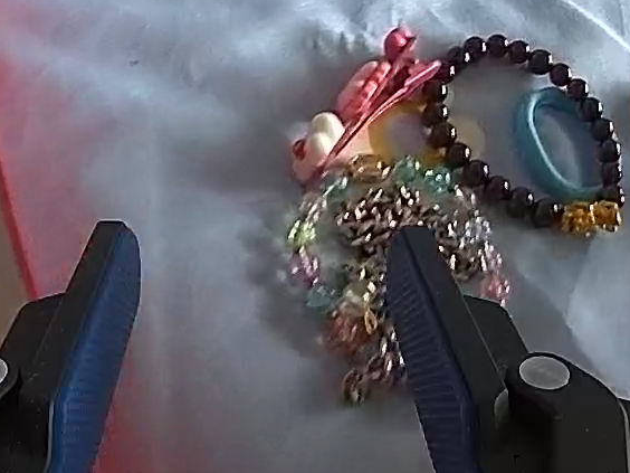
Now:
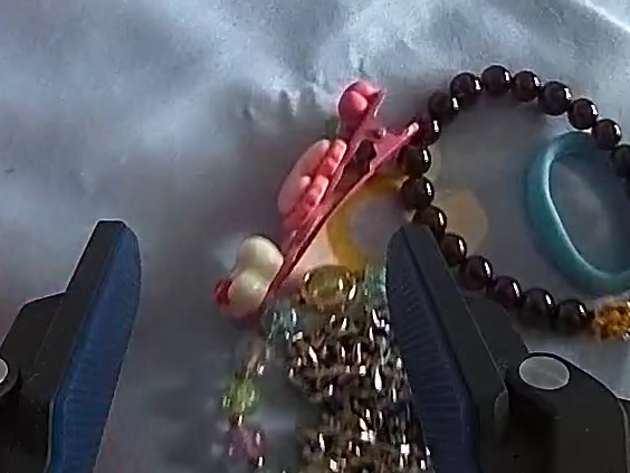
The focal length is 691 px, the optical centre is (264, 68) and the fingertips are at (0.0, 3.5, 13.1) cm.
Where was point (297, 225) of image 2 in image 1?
[353, 113]
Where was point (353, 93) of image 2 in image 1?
[395, 34]
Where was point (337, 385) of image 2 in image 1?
[373, 234]
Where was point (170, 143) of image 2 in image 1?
[259, 56]
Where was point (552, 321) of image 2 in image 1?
[532, 214]
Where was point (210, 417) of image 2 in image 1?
[277, 250]
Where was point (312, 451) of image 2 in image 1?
[354, 276]
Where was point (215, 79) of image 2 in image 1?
[294, 18]
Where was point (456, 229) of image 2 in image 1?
[463, 140]
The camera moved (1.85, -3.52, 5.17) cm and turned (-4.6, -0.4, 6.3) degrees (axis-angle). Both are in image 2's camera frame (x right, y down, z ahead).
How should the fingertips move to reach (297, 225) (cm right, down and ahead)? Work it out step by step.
In image 1: (353, 113)
Lens distortion: small
Corrected for the turn = (353, 113) rotated by (4.6, 0.4, -6.3) degrees = (359, 47)
Disparity in y = 47 - 225 = -178 px
Pixels from centre = 47 - 68 = -21 px
Depth = (focal length · move down - pixels from centre · move ahead) / disparity = (691 · (-3.52) - (-21) · 5.17) / (-178) = (-2432.32 - (-108.57)) / (-178) = -2323.75 / (-178) = 13.1 cm
Right of the camera = (x - centre x) · depth / focal length = (297 - 264) · 13.1 / 691 = 0.6 cm
Down from the camera = (y - centre y) · depth / focal length = (225 - 68) · 13.1 / 691 = 3.0 cm
From the fingertips = (right, down, depth) - fingertips = (0.6, 3.0, 13.1) - (0.0, 3.5, 13.1) = (0.6, -0.5, 0.0) cm
Would closing now pinch that exact spot? yes
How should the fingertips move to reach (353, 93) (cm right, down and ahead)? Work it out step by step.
In image 1: (395, 34)
Lens distortion: small
Corrected for the turn = (395, 34) rotated by (4.6, 0.4, -6.3) degrees = (393, -37)
Disparity in y = -37 - 93 = -130 px
Pixels from centre = -37 - 68 = -105 px
Depth = (focal length · move down - pixels from centre · move ahead) / disparity = (691 · (-3.52) - (-105) · 5.17) / (-130) = (-2432.32 - (-542.85)) / (-130) = -1889.47 / (-130) = 14.5 cm
Right of the camera = (x - centre x) · depth / focal length = (353 - 264) · 14.5 / 691 = 1.9 cm
Down from the camera = (y - centre y) · depth / focal length = (93 - 68) · 14.5 / 691 = 0.5 cm
From the fingertips = (right, down, depth) - fingertips = (1.9, 0.5, 14.5) - (0.0, 3.5, 13.1) = (1.9, -3.0, 1.4) cm
Would closing now pinch that exact spot? no
